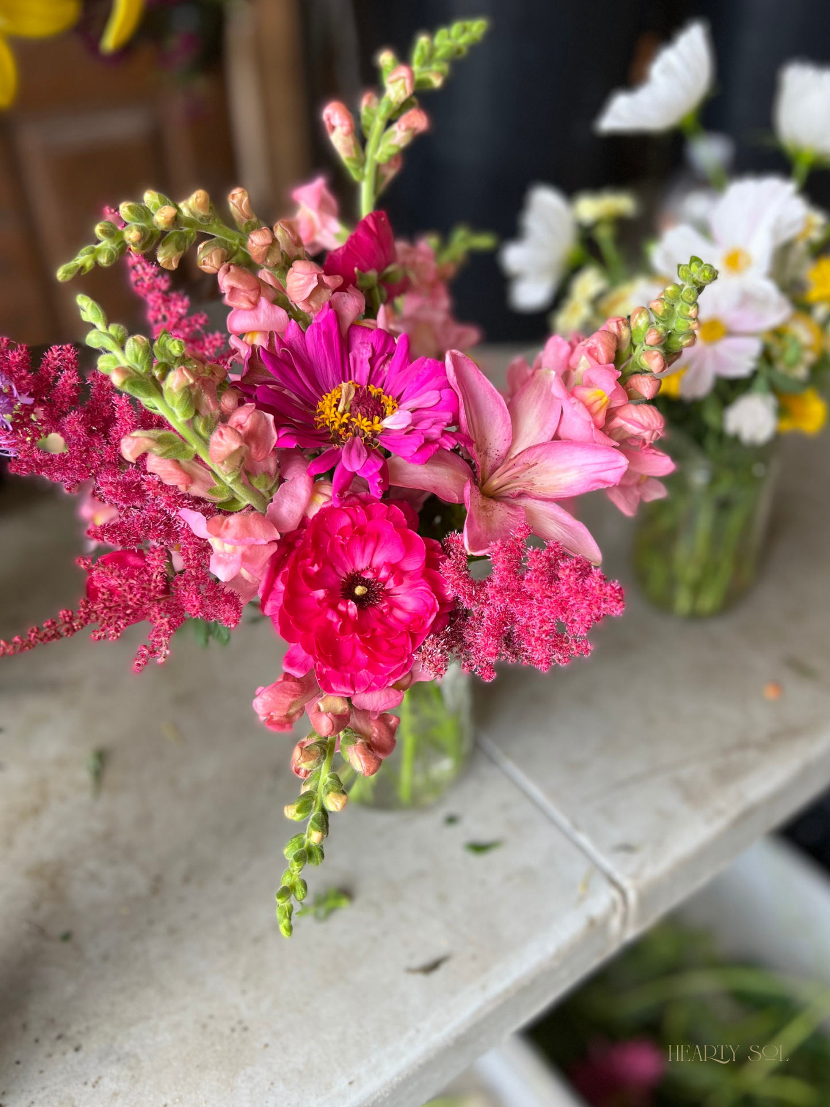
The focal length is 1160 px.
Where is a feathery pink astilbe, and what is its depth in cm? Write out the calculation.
Pixel: (520, 608)
Edge pixels: (421, 648), (618, 583)
Apparent span = √((618 − 421)² + (648 − 583)²) = 207 px
Actual span ≈ 8.1 cm
Distance = focal length × actual span / apparent span = 1160 × 8.1 / 207 = 45.4 cm
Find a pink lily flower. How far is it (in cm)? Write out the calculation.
Pixel: (513, 463)
Edge pixels: (448, 378), (601, 556)
Apparent span = √((601 − 448)² + (556 − 378)²) = 235 px
Actual span ≈ 9.7 cm
Distance = focal length × actual span / apparent span = 1160 × 9.7 / 235 = 47.9 cm
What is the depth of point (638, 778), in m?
0.699
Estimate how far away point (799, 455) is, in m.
0.979
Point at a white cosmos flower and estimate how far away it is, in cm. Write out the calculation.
Pixel: (738, 231)
Edge pixels: (657, 270), (802, 200)
Apparent span = √((802 − 657)² + (270 − 200)²) = 161 px
Actual span ≈ 8.4 cm
Distance = focal length × actual span / apparent span = 1160 × 8.4 / 161 = 60.5 cm
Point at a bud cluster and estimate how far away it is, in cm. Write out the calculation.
Pixel: (186, 413)
Edge pixels: (77, 298), (268, 501)
Apparent span = √((268 − 77)² + (501 − 298)²) = 279 px
Actual span ≈ 10.4 cm
Distance = focal length × actual span / apparent span = 1160 × 10.4 / 279 = 43.2 cm
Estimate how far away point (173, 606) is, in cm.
46.4
